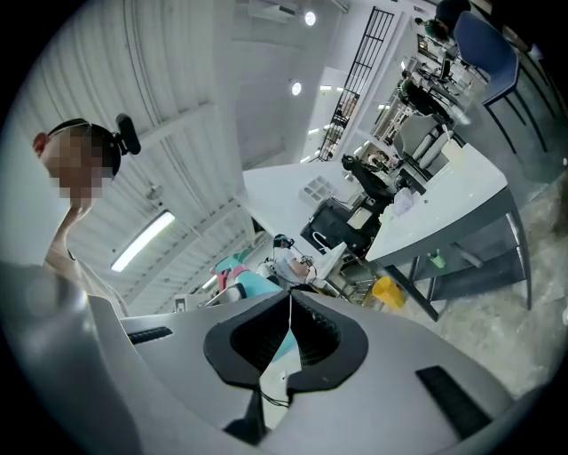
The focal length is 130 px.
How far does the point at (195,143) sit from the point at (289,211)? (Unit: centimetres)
218.1 centimetres

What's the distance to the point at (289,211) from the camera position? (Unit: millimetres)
It's roughly 3022 millimetres from the lens.

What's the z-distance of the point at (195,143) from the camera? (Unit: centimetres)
I'd say 129.5 centimetres.

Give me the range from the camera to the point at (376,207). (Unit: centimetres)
122.5 centimetres or so.

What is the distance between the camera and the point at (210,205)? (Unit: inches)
Looks like 88.4 inches.

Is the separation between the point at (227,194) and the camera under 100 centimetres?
No.

